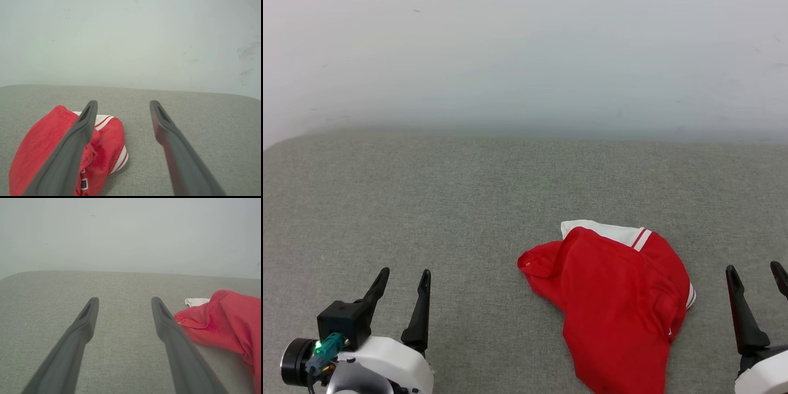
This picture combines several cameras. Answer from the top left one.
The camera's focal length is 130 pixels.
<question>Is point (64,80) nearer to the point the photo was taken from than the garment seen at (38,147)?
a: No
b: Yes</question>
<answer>a</answer>
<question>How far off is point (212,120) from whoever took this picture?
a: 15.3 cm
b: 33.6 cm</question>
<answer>b</answer>
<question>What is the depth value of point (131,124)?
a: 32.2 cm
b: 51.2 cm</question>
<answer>a</answer>
